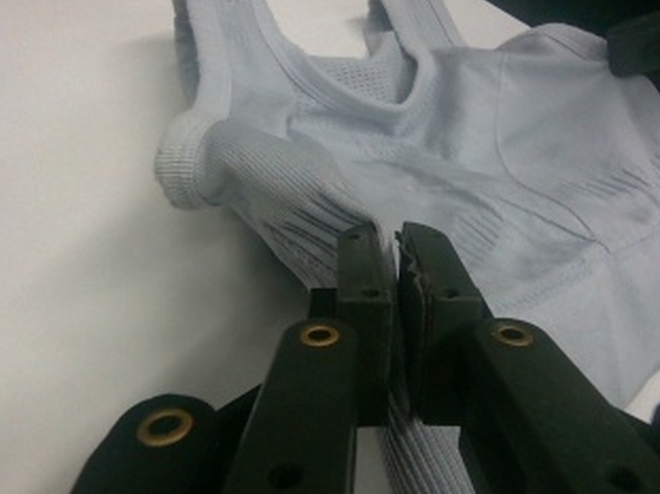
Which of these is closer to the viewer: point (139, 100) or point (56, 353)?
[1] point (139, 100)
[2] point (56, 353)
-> 2
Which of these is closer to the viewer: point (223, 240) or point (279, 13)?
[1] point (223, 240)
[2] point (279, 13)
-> 1
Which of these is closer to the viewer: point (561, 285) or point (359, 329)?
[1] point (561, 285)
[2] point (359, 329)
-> 2
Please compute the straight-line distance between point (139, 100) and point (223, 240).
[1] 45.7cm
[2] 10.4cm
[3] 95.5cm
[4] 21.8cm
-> 2
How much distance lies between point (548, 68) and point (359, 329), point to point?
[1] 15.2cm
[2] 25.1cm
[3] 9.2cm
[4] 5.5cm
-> 2
